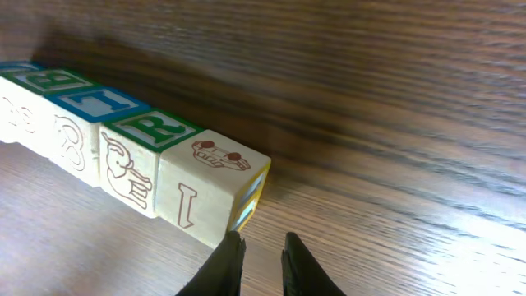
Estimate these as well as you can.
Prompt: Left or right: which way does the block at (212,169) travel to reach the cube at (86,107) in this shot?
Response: Left.

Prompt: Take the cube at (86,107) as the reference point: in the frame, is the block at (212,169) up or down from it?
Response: Down.

